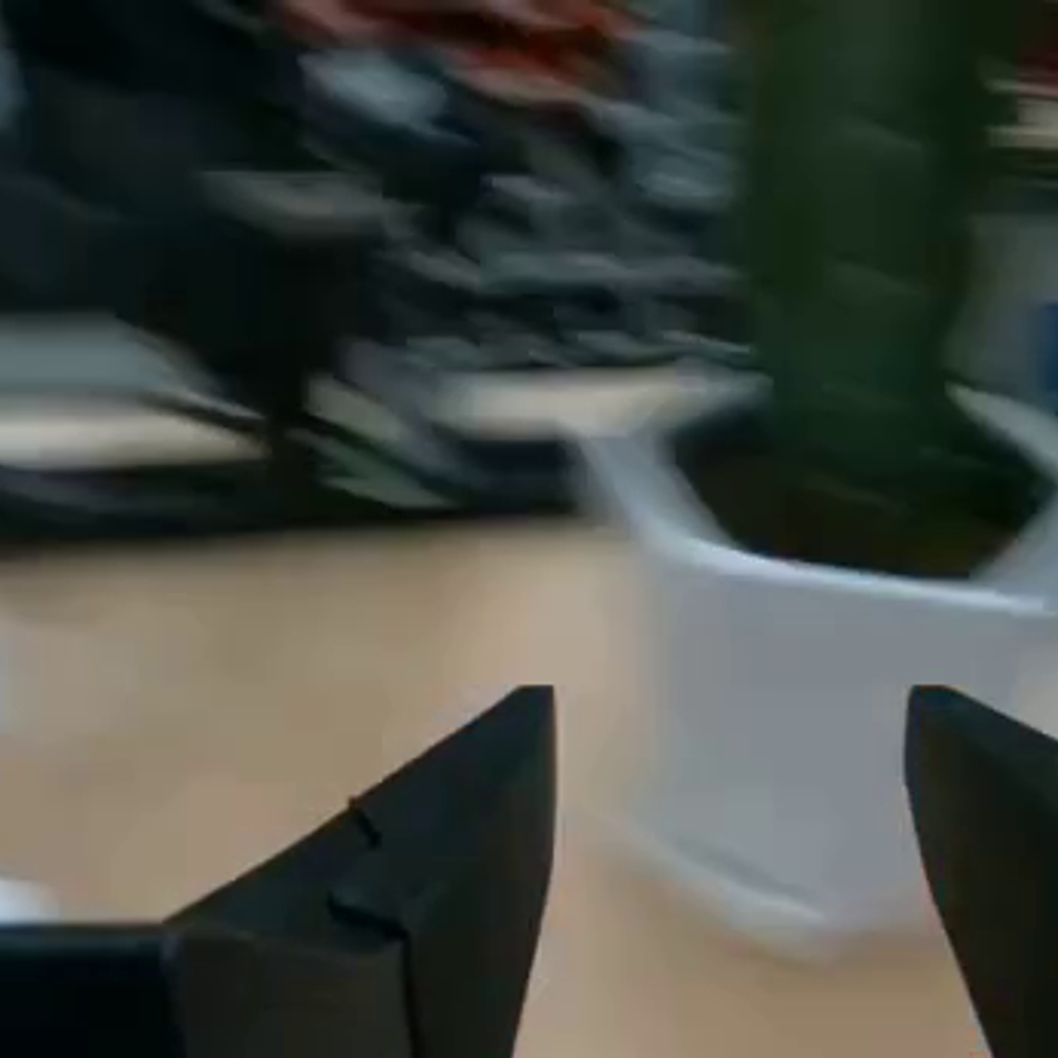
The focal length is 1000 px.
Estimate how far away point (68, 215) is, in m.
0.273
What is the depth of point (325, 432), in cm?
49.5
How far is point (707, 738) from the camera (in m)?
0.267
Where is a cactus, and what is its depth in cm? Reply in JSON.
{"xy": [876, 102], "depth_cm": 19.9}
